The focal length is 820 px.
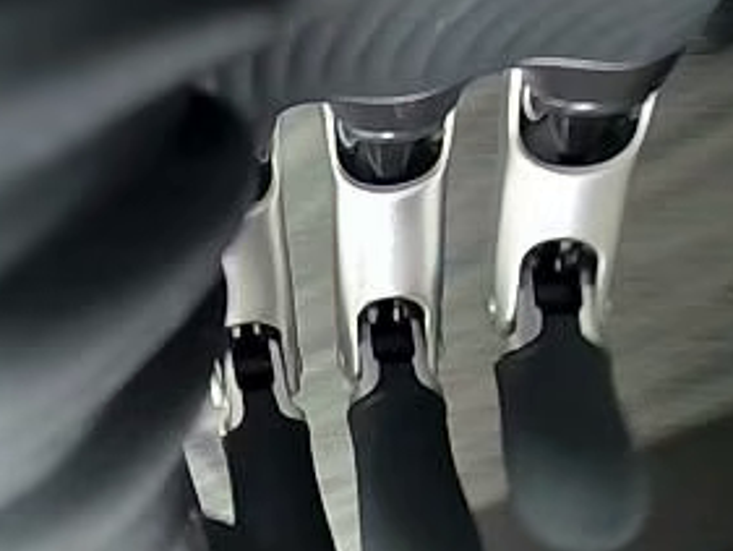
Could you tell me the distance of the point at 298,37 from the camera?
3.20 inches

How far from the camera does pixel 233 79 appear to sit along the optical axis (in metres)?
0.076

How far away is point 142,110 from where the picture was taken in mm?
64

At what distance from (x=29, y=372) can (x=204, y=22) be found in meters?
0.030

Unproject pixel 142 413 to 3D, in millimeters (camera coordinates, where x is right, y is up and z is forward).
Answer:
(-20, -13, 72)

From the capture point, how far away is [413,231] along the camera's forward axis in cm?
14.4

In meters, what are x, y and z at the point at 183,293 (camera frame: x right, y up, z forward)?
(-0.016, -0.002, 0.072)

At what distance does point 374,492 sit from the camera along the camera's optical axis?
0.130m

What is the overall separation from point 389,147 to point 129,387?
0.074 m

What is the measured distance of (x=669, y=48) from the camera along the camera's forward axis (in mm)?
109

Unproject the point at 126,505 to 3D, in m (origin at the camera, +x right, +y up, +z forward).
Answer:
(-0.023, -0.022, 0.075)

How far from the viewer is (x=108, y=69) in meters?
0.056

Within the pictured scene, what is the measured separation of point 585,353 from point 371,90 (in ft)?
0.207

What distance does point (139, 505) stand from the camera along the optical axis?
7.8 cm

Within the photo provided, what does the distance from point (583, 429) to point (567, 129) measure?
1.72 inches

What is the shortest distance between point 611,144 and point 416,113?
29 mm

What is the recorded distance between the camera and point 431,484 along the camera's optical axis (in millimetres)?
130
